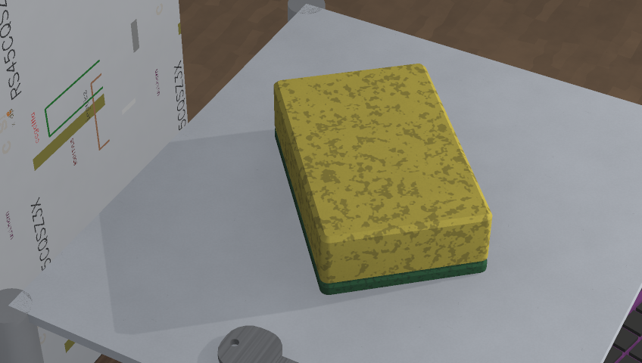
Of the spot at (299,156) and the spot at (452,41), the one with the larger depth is the spot at (452,41).
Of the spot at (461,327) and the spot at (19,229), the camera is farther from the spot at (19,229).
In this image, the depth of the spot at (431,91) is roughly 642mm.
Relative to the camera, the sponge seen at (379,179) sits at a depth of 595mm.
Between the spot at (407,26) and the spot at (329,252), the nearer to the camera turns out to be the spot at (329,252).
